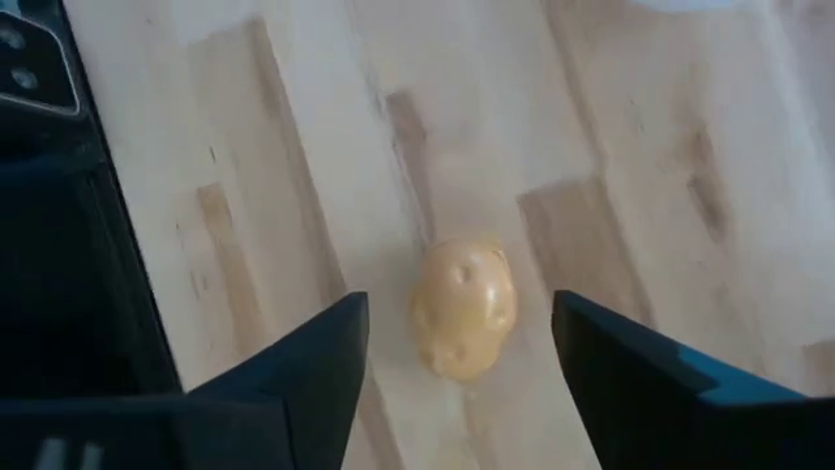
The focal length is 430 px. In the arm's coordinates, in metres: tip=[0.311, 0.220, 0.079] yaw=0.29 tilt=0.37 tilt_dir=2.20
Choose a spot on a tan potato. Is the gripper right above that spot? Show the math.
Tan potato: pixel (463, 307)
Where the gripper would land: (469, 282)
Offset right in the picture ≈ -0.003 m
Offset up in the picture ≈ -0.009 m
Picture right, in the arm's axes = (cos(yaw), sin(yaw)) = (cos(0.29), sin(0.29)) = (0.958, 0.286)
Picture up, in the arm's axes = (-sin(yaw), cos(yaw)) = (-0.286, 0.958)
Move = offset right · picture right + offset up · picture up = -0.003 · (0.958, 0.286) + (-0.009) · (-0.286, 0.958) = (0.000, -0.009) m
Goal = tip + move = (0.311, 0.220) + (0.000, -0.009) = (0.311, 0.211) m
Distance to move = √(0.000² + (-0.009)²) = 0.009 m
Lined up (within 0.02 m)? 0.009 < 0.02, so yes
